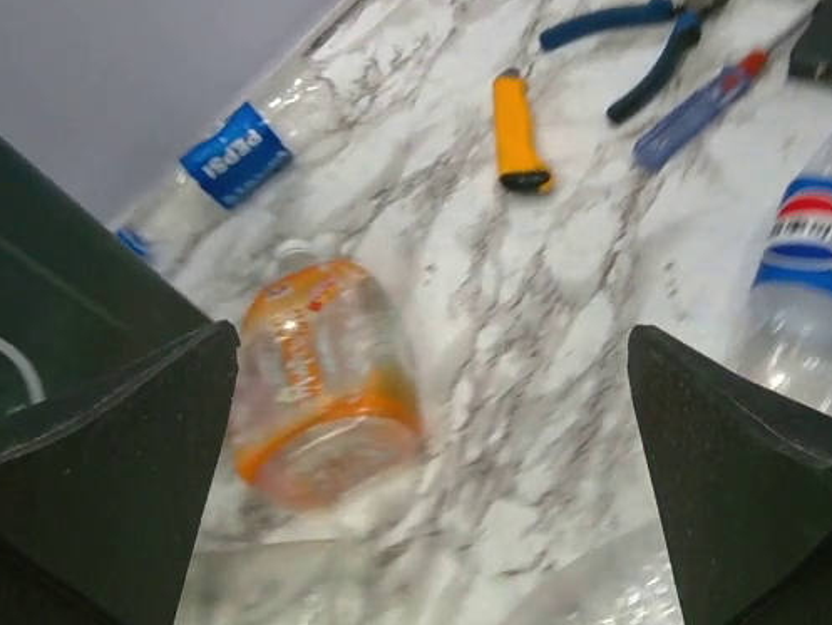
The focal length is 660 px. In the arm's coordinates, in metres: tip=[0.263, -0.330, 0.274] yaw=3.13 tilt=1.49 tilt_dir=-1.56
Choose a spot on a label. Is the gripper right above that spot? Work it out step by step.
Label: at (829, 240)
Going straight down, the gripper lands at: (589, 557)
Gap right in the image ≈ 0.149 m
Gap up in the image ≈ 0.136 m
Image right, in the arm's axes = (cos(yaw), sin(yaw)) = (cos(3.13), sin(3.13)) = (-1.000, 0.012)
Image up, in the arm's axes = (-sin(yaw), cos(yaw)) = (-0.012, -1.000)
Move = gap right × image right + gap up × image up = 0.149 × (-1.000, 0.012) + 0.136 × (-0.012, -1.000) = (-0.151, -0.134) m
Goal = tip + move = (0.263, -0.330) + (-0.151, -0.134) = (0.112, -0.464) m
Length of the move = √((-0.151)² + (-0.134)²) = 0.202 m
Lined up (within 0.02 m)? 0.202 ≥ 0.02, so no
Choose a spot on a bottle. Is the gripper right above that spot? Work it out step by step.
Bottle: at (817, 284)
Going straight down, the gripper lands at: (589, 557)
Gap right in the image ≈ 0.137 m
Gap up in the image ≈ 0.111 m
Image right, in the arm's axes = (cos(yaw), sin(yaw)) = (cos(3.13), sin(3.13)) = (-1.000, 0.012)
Image up, in the arm's axes = (-sin(yaw), cos(yaw)) = (-0.012, -1.000)
Move = gap right × image right + gap up × image up = 0.137 × (-1.000, 0.012) + 0.111 × (-0.012, -1.000) = (-0.138, -0.109) m
Goal = tip + move = (0.263, -0.330) + (-0.138, -0.109) = (0.125, -0.439) m
Length of the move = √((-0.138)² + (-0.109)²) = 0.176 m
Lined up (within 0.02 m)? 0.176 ≥ 0.02, so no
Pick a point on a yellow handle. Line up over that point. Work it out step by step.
Yellow handle: at (524, 173)
Going straight down, the gripper lands at: (589, 557)
Gap right in the image ≈ -0.014 m
Gap up in the image ≈ 0.250 m
Image right, in the arm's axes = (cos(yaw), sin(yaw)) = (cos(3.13), sin(3.13)) = (-1.000, 0.012)
Image up, in the arm's axes = (-sin(yaw), cos(yaw)) = (-0.012, -1.000)
Move = gap right × image right + gap up × image up = -0.014 × (-1.000, 0.012) + 0.250 × (-0.012, -1.000) = (0.011, -0.250) m
Goal = tip + move = (0.263, -0.330) + (0.011, -0.250) = (0.274, -0.580) m
Length of the move = √(0.011² + (-0.250)²) = 0.250 m
Already lined up (within 0.02 m)? 0.250 ≥ 0.02, so no
